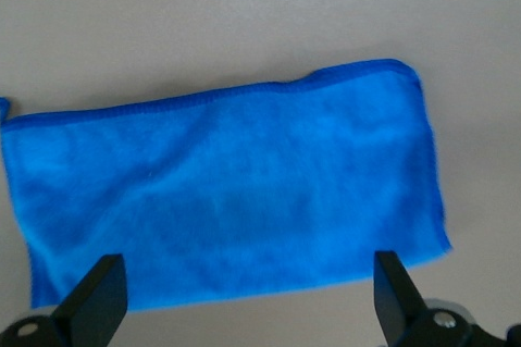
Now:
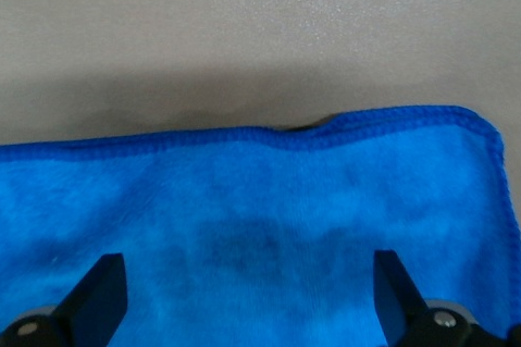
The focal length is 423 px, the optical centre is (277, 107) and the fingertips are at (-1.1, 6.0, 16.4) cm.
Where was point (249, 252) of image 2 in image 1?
[268, 161]
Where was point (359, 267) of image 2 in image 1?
[339, 165]
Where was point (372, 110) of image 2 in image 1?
[338, 66]
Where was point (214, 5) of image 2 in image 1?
[235, 9]
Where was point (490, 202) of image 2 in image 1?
[416, 117]
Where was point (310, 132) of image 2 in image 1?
[300, 81]
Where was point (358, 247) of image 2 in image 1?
[337, 153]
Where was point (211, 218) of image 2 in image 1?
[244, 141]
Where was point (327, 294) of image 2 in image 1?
[321, 183]
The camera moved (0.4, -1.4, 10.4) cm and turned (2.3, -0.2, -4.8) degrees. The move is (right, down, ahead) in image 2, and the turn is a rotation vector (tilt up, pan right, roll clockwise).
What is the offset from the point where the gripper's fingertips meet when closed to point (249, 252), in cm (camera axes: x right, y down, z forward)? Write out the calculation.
In image 1: (268, 161)
Lens distortion: small
Without the rotation = (268, 161) rotated by (-2.3, 0.2, 4.8) degrees = (264, 177)
Parallax in y = 177 - 252 = -75 px
Pixels from centre = 177 - 107 = 70 px
Depth = (focal length * move down - pixels from centre * move ahead) / parallax = (423 * (-1.4) - 70 * 10.4) / (-75) = (-592.2 - 728) / (-75) = -1320.2 / (-75) = 17.6 cm
Right of the camera = (x - centre x) * depth / focal length = (249 - 277) * 17.6 / 423 = -1.2 cm
Down from the camera = (y - centre y) * depth / focal length = (252 - 107) * 17.6 / 423 = 6.0 cm
From the fingertips = (right, down, depth) - fingertips = (-1.2, 6.0, 17.6) - (-1.1, 6.0, 16.4) = (-0.1, 0.0, 1.2) cm
Between the fingers? maybe
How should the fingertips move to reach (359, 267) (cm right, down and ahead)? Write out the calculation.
In image 1: (339, 165)
Lens distortion: small
Without the rotation = (339, 165) rotated by (-2.3, 0.2, 4.8) degrees = (335, 188)
Parallax in y = 188 - 267 = -79 px
Pixels from centre = 188 - 107 = 81 px
Depth = (focal length * move down - pixels from centre * move ahead) / parallax = (423 * (-1.4) - 81 * 10.4) / (-79) = (-592.2 - 842.4) / (-79) = -1434.6 / (-79) = 18.2 cm
Right of the camera = (x - centre x) * depth / focal length = (359 - 277) * 18.2 / 423 = 3.5 cm
Down from the camera = (y - centre y) * depth / focal length = (267 - 107) * 18.2 / 423 = 6.9 cm
From the fingertips = (right, down, depth) - fingertips = (3.5, 6.9, 18.2) - (-1.1, 6.0, 16.4) = (4.6, 0.9, 1.8) cm
Between the fingers? no
